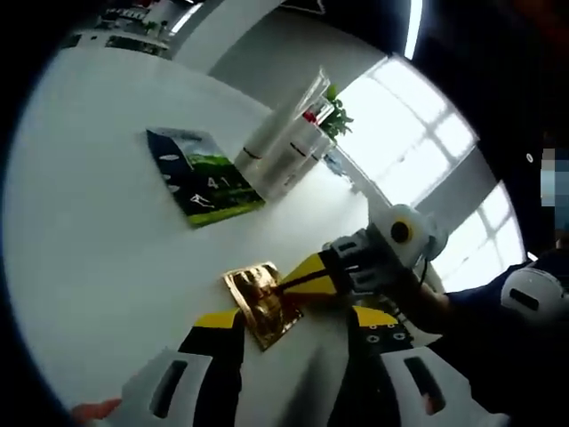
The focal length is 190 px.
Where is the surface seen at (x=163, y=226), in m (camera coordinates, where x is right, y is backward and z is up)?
(-0.097, -0.116, -0.002)

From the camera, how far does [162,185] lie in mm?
136

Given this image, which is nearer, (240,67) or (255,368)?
(255,368)

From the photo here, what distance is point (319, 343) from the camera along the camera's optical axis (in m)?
0.149

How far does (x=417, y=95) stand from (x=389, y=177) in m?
1.270

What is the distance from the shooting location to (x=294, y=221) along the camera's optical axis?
0.920 ft

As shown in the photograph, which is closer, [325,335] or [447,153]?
[325,335]

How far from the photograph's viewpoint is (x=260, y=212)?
230 mm

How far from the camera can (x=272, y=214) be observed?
0.800ft

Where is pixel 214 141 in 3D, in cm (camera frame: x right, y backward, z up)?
(-12.3, -25.8, 12.9)

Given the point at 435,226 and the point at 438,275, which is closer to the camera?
the point at 435,226

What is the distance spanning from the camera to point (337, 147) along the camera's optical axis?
7.158 ft

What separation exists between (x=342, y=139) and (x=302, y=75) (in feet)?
3.613

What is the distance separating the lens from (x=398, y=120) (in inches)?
72.94

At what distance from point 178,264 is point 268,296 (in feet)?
0.252

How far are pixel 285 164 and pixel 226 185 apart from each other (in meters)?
0.081

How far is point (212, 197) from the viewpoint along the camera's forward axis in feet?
0.577
